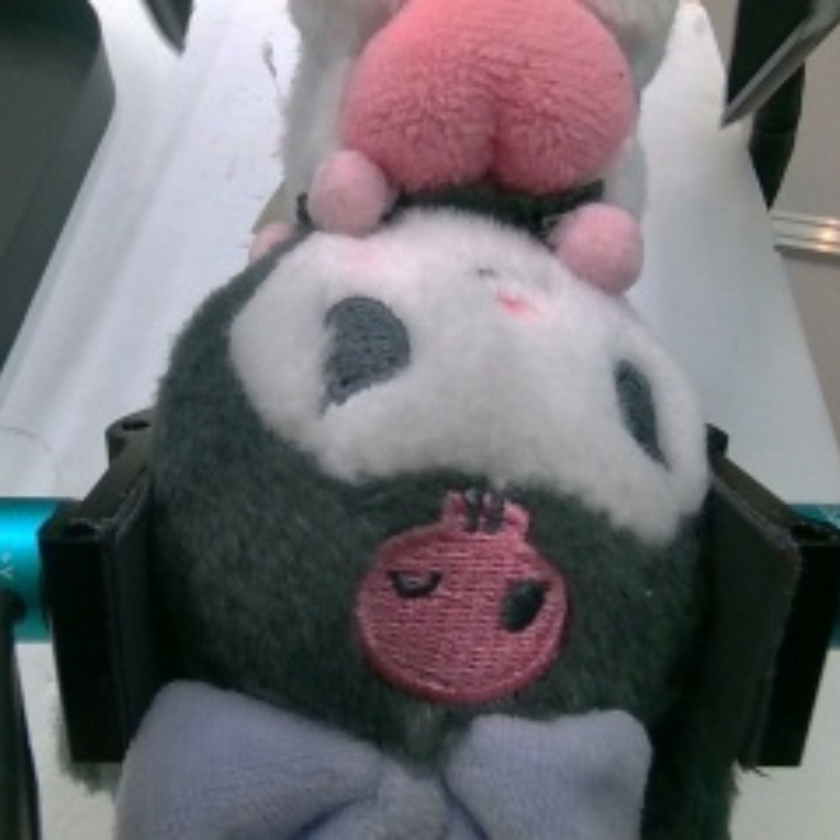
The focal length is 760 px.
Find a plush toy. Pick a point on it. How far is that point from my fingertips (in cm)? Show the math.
Where the fingertips would meet: at (397, 469), depth ≈ 11.4 cm
Plush toy: at (432, 463), depth ≈ 5.7 cm
Ahead = object depth - fingertip depth = 5.7 - 11.4 = -5.7 cm
Right of the fingertips ≈ -0.2 cm
Down from the fingertips ≈ -0.4 cm
Total distance = sqrt(ahead^2 + right^2 + down^2) = sqrt((-5.7)^2 + (-0.2)^2 + (-0.4)^2) = 5.7 cm
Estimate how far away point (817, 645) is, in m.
0.066
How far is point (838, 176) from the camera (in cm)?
128.6
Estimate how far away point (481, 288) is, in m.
0.063
